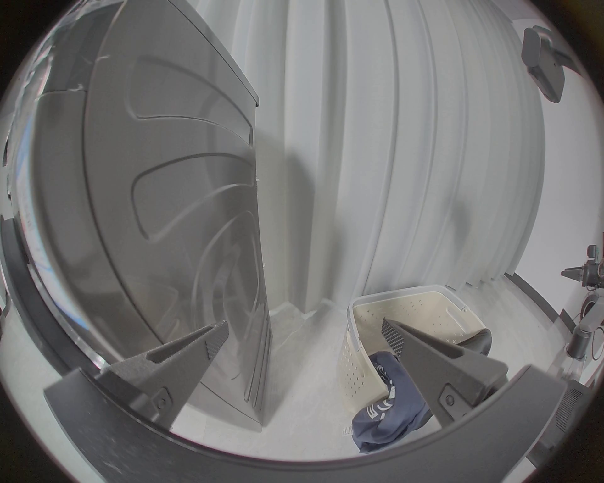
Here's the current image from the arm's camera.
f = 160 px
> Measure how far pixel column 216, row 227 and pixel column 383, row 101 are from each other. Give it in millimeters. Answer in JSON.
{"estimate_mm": 616}
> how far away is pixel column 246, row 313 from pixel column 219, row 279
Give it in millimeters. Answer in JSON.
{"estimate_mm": 137}
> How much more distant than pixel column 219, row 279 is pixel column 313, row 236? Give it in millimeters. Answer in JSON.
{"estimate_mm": 388}
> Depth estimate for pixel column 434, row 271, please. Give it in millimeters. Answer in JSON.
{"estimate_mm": 772}
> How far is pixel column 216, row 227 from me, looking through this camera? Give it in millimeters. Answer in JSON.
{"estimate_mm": 186}
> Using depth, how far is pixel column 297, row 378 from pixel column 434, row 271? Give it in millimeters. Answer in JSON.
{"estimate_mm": 895}
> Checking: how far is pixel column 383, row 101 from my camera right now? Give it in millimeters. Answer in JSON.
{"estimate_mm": 398}
